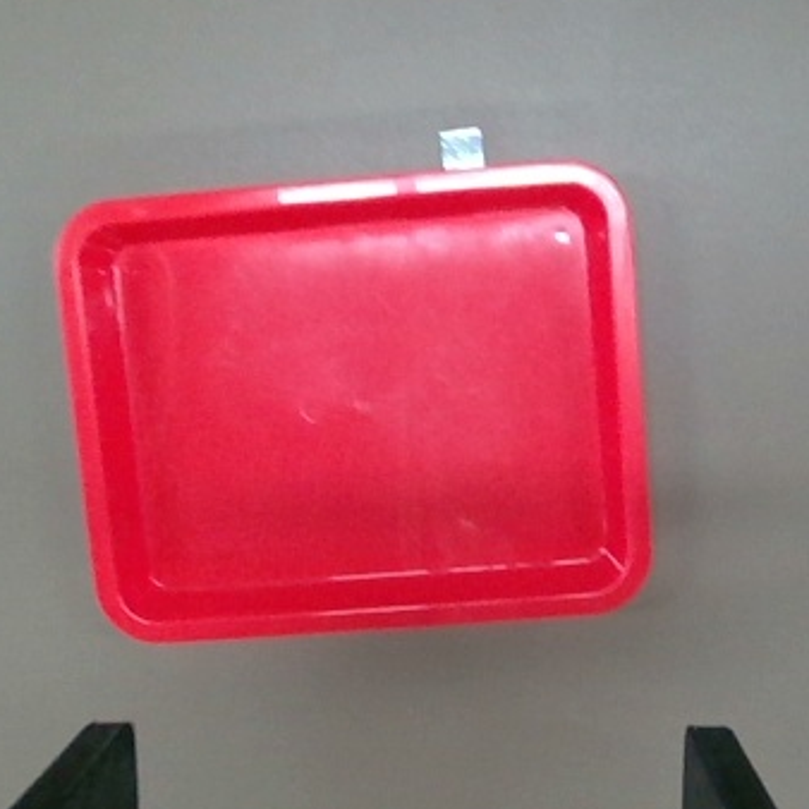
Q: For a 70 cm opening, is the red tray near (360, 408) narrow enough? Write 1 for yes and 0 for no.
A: 1
